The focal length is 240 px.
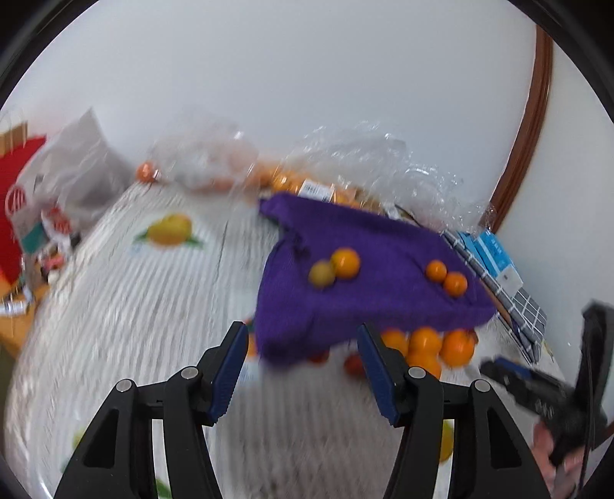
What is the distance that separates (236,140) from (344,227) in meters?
0.203

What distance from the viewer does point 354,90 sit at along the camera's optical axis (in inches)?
14.67

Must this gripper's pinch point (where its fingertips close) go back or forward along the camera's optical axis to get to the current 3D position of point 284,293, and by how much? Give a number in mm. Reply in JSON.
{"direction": "forward", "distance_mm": 51}

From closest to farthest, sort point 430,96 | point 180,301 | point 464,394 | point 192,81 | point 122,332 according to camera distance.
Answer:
point 464,394, point 122,332, point 180,301, point 192,81, point 430,96

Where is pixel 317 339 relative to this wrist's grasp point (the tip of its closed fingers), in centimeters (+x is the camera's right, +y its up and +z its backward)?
(1.2, -2.4, -5.4)

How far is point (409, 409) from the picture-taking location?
6.2 cm

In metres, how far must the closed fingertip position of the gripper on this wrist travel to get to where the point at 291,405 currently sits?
0.065

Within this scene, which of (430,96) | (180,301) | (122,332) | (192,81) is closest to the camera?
(122,332)

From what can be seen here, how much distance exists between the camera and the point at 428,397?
0.199ft

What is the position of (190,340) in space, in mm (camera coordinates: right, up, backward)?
(-85, -56, -159)

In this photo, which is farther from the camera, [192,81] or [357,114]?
[357,114]

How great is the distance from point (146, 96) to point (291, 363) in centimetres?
53.0

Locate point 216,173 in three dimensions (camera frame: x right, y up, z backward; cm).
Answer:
(-11.2, 12.1, -27.5)

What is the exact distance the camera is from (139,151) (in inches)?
14.57

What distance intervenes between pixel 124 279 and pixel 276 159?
1.117 feet

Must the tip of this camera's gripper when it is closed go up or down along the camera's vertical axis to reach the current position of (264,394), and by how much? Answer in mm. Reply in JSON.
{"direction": "down", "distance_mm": 55}

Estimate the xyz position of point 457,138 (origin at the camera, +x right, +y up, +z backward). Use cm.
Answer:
(40.9, 33.8, -45.6)

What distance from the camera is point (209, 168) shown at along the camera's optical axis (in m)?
0.270

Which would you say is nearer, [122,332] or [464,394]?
[464,394]

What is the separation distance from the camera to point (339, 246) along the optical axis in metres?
0.319

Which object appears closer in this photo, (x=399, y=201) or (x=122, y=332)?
(x=122, y=332)

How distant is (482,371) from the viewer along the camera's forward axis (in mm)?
167

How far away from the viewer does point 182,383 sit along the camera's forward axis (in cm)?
6.8

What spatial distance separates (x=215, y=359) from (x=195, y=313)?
0.360 feet

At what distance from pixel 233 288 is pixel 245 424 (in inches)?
4.85

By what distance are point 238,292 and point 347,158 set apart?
366 millimetres

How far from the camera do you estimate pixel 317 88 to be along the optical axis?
0.364 m
